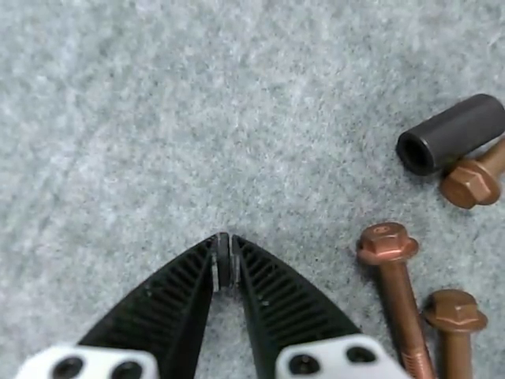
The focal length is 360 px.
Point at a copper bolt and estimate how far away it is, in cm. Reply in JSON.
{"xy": [387, 245], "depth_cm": 11.7}
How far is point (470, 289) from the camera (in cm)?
13.7
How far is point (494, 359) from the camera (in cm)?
14.0
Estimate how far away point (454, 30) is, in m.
0.134
